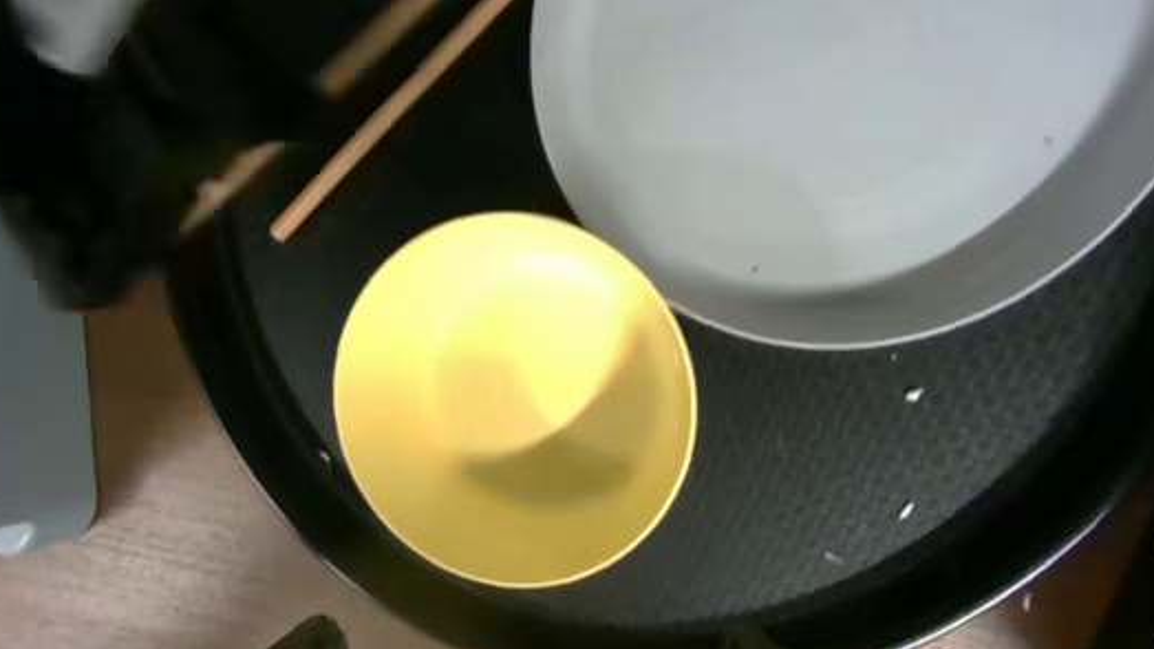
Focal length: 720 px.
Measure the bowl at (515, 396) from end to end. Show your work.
Actual span ≈ 12.7 cm
Endpoints: (515, 213), (515, 588)
Span in the image = 588 − 213 = 375 px
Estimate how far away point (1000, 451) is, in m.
0.229
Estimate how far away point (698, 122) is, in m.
0.240
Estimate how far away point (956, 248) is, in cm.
22.3
